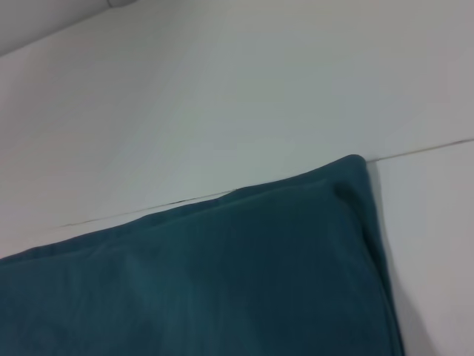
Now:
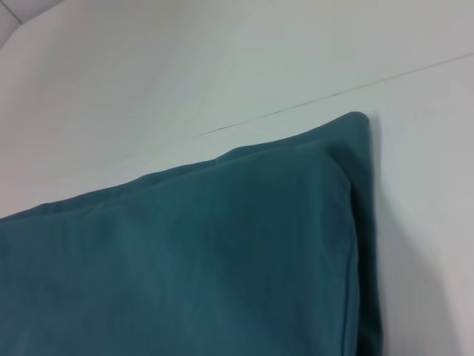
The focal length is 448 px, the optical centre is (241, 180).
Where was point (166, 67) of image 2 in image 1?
[131, 128]
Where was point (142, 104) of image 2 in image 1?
[106, 165]
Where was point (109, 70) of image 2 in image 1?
[75, 125]
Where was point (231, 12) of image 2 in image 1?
[197, 79]
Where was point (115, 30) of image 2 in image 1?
[83, 82]
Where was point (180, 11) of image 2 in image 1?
[148, 70]
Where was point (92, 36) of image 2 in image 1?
[59, 85]
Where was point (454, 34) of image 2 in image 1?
[397, 131]
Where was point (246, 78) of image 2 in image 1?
[208, 151]
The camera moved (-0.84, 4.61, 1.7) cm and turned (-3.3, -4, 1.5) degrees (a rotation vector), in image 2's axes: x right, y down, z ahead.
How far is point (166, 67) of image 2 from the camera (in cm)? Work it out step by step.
Match in image 1: (131, 128)
Lens distortion: small
Corrected for the turn = (131, 128) rotated by (3.3, 4, -1.5) degrees = (161, 105)
Shift in y = 105 - 67 = 38 px
Pixels from centre = 105 - 180 = -75 px
Depth = (focal length · move down - pixels from centre · move ahead) / shift = (448 · 4.61 - (-75) · 1.7) / 38 = (2065.28 - (-127.5)) / 38 = 2192.78 / 38 = 57.7 cm
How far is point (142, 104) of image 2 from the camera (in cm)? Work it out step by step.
Match in image 1: (106, 165)
Lens distortion: small
Corrected for the turn = (106, 165) rotated by (3.3, 4, -1.5) degrees = (138, 143)
Shift in y = 143 - 104 = 39 px
Pixels from centre = 143 - 180 = -37 px
Depth = (focal length · move down - pixels from centre · move ahead) / shift = (448 · 4.61 - (-37) · 1.7) / 39 = (2065.28 - (-62.9)) / 39 = 2128.18 / 39 = 54.6 cm
